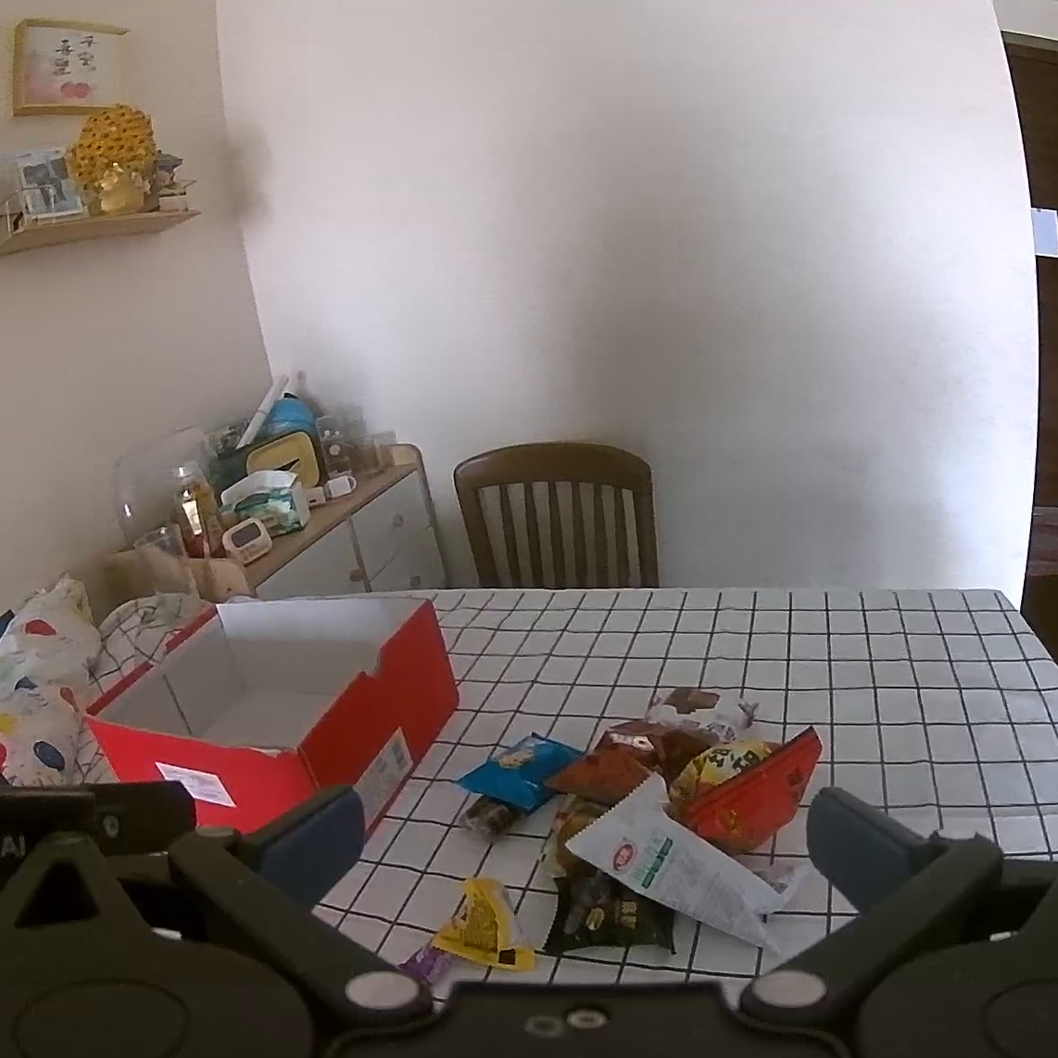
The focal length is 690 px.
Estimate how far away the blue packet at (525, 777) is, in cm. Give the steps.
Real size ≈ 4.5 cm
Edge pixels: (508, 750), (542, 803)
Size in the image = √((542 - 508)² + (803 - 750)²) = 63 px
Depth = focal length × real size / size in the image = 690 × 4.5 / 63 = 49.3 cm
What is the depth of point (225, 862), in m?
0.08
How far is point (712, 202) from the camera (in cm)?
103.0
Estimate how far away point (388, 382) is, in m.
1.34
